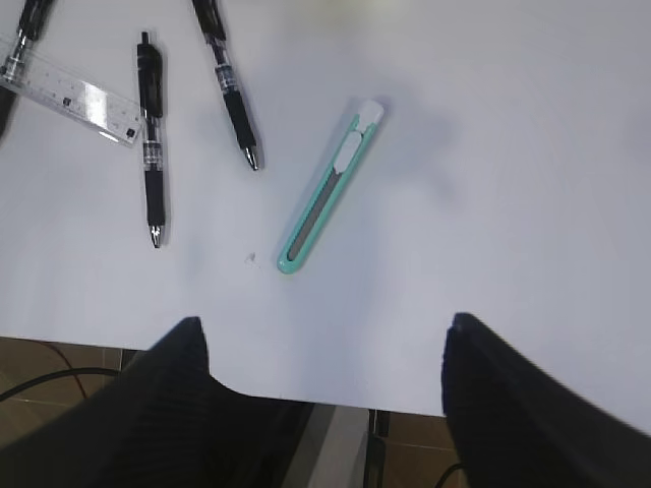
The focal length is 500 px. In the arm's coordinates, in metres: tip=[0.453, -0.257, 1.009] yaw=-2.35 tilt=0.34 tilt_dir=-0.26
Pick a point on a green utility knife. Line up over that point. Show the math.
Green utility knife: pixel (362, 127)
Going straight down, the gripper lands at: (372, 219)
Gap right in the image ~ -0.007 m
Gap up in the image ~ 0.060 m
Image right, in the arm's axes = (cos(yaw), sin(yaw)) = (cos(-2.35), sin(-2.35)) = (-0.703, -0.711)
Image up, in the arm's axes = (-sin(yaw), cos(yaw)) = (0.711, -0.703)
Move = gap right * image right + gap up * image up = -0.007 * (-0.703, -0.711) + 0.060 * (0.711, -0.703) = (0.048, -0.037) m
Target = tip + move = (0.453, -0.257) + (0.048, -0.037) = (0.501, -0.294) m
Distance to move = sqrt(0.048**2 + (-0.037)**2) = 0.061 m
Already lined up (within 0.02 m)? 0.061 >= 0.02, so no
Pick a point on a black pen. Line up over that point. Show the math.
Black pen: pixel (25, 29)
Going straight down, the gripper lands at: (372, 219)
Gap right in the image ~ -0.248 m
Gap up in the image ~ 0.130 m
Image right, in the arm's axes = (cos(yaw), sin(yaw)) = (cos(-2.35), sin(-2.35)) = (-0.703, -0.711)
Image up, in the arm's axes = (-sin(yaw), cos(yaw)) = (0.711, -0.703)
Move = gap right * image right + gap up * image up = -0.248 * (-0.703, -0.711) + 0.130 * (0.711, -0.703) = (0.267, 0.085) m
Target = tip + move = (0.453, -0.257) + (0.267, 0.085) = (0.720, -0.172) m
Distance to move = sqrt(0.267**2 + 0.085**2) = 0.280 m
Already lined up (within 0.02 m)? 0.280 >= 0.02, so no
